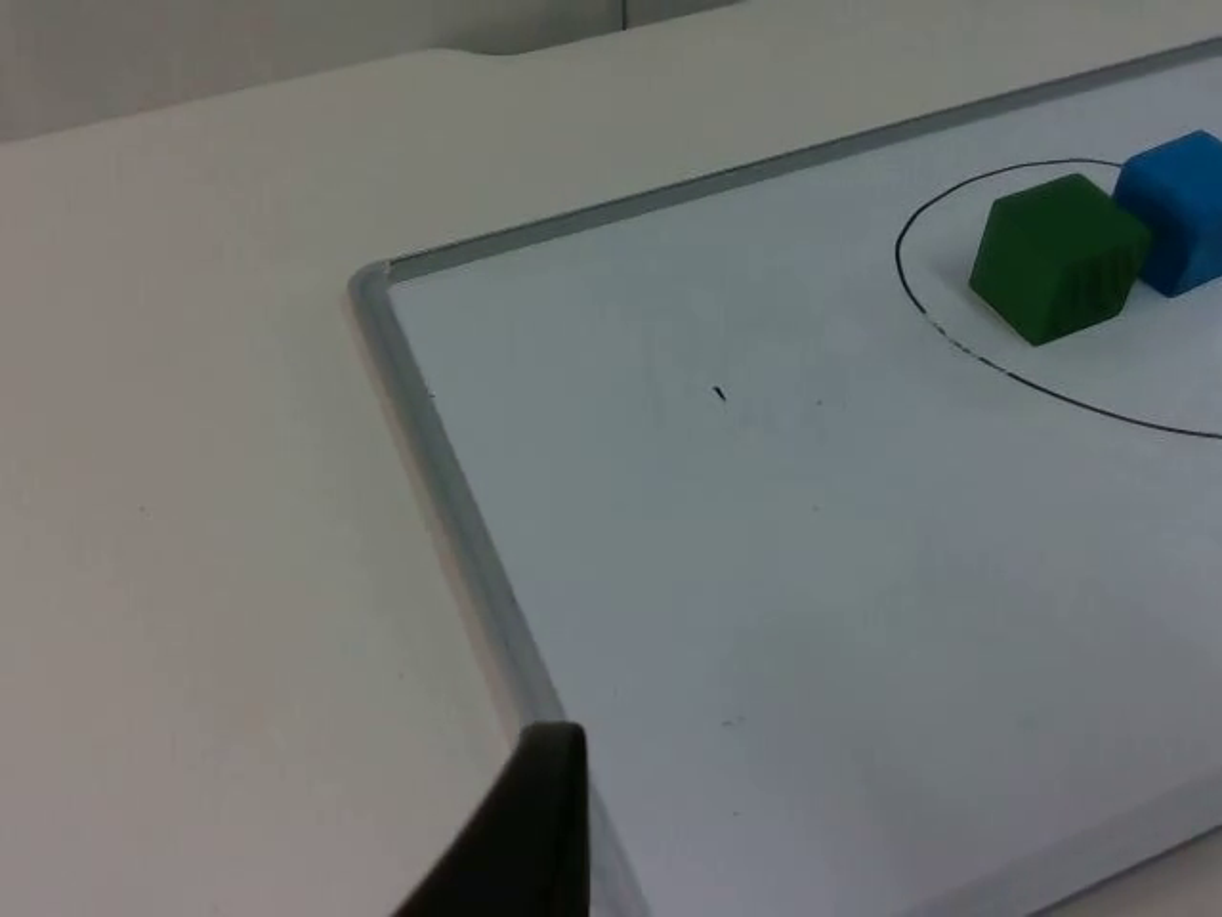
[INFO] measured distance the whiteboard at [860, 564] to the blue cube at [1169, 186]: 0.235 m.
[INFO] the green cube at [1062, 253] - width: 0.076 m.
